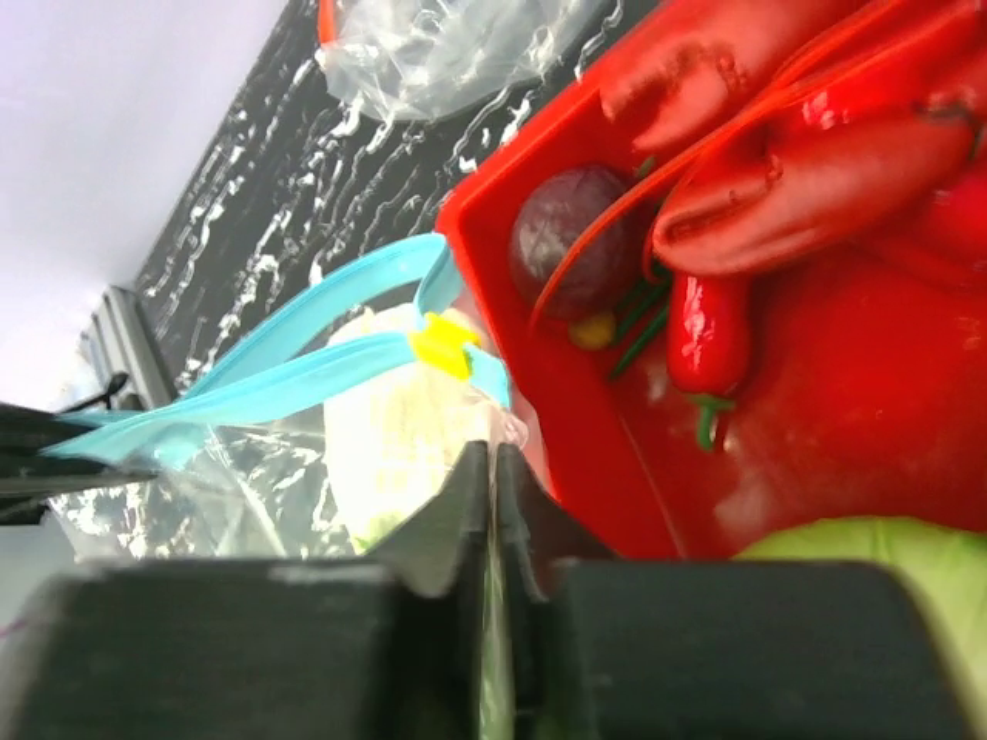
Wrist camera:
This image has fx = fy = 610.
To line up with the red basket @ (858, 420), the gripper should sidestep right.
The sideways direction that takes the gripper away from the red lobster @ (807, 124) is left.
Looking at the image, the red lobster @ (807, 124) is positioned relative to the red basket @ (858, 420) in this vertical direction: up.
